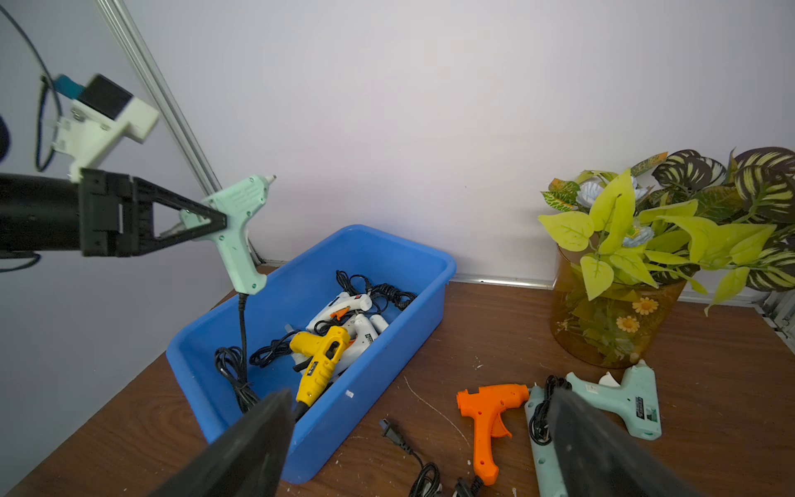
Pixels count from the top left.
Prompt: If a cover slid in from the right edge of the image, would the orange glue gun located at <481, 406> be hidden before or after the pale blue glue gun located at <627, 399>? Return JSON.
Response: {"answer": "after"}

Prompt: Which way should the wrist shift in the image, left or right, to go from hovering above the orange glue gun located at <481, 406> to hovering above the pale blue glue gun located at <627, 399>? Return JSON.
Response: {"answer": "right"}

